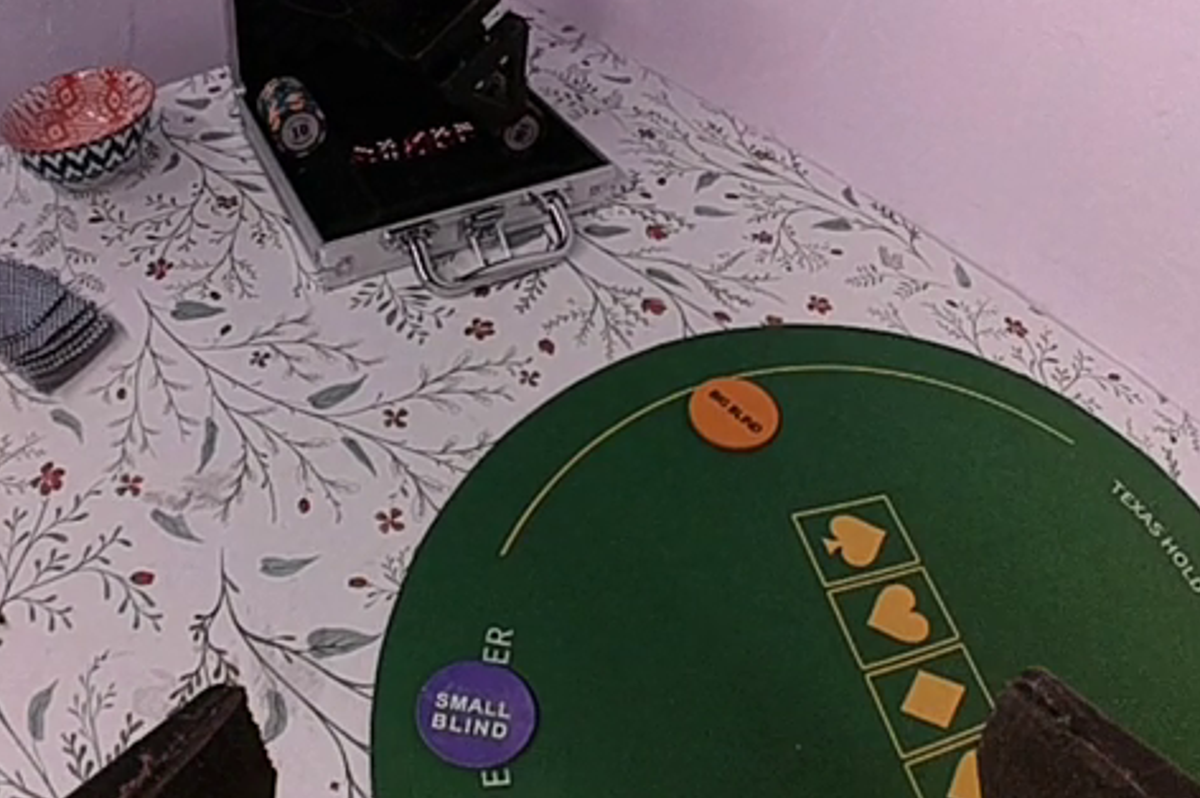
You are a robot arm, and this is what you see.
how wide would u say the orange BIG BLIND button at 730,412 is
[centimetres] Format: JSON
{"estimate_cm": 4.8}
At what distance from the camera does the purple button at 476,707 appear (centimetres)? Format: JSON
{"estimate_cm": 31.3}
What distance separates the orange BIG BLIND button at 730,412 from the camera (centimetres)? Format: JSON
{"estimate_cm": 45.4}
